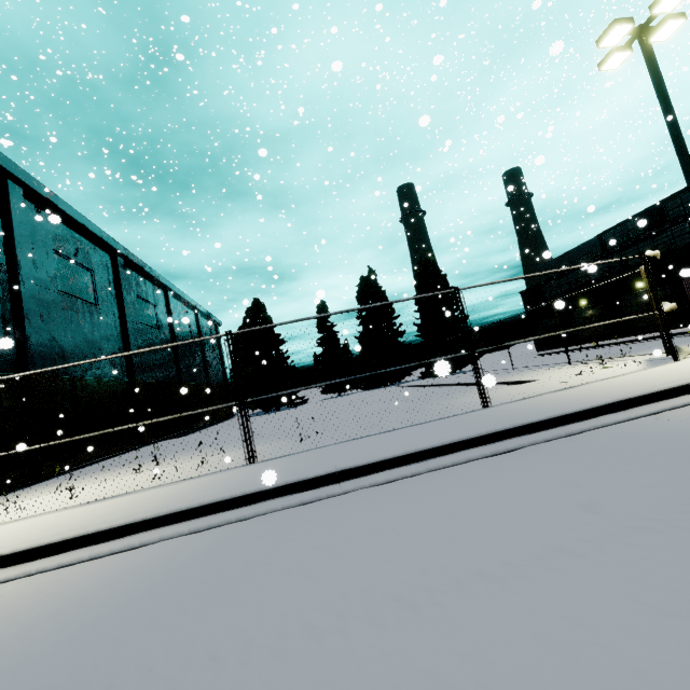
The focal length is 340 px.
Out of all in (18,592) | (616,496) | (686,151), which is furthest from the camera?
(686,151)

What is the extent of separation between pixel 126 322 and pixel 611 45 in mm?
30822

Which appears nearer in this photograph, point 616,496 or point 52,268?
point 616,496

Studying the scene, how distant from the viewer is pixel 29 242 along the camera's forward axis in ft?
61.8

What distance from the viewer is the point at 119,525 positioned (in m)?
4.99

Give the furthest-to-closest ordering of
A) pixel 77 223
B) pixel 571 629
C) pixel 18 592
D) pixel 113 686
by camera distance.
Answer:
pixel 77 223 > pixel 18 592 > pixel 113 686 > pixel 571 629

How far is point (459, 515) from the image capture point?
11.6 ft

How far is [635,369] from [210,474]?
1107 centimetres

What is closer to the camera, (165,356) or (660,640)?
(660,640)

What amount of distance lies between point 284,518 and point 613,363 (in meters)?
12.3

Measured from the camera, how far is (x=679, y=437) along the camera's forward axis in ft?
14.4

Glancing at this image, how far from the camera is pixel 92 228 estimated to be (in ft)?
77.4

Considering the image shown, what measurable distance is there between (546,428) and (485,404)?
9.69 ft

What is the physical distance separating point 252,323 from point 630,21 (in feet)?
135

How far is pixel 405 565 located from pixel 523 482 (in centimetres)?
195

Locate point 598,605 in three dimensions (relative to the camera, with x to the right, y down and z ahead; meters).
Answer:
(1.47, 1.51, 2.00)

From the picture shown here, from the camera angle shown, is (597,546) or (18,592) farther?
(18,592)

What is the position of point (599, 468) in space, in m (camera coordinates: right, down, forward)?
(2.91, 1.41, 3.94)

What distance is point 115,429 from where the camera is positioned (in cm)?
745

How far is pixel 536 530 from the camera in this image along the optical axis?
2.93 meters

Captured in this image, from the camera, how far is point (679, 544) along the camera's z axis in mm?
2375

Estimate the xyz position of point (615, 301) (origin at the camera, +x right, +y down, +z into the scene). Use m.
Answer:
(24.23, -3.92, 30.95)

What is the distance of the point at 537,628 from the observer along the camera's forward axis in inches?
76.2
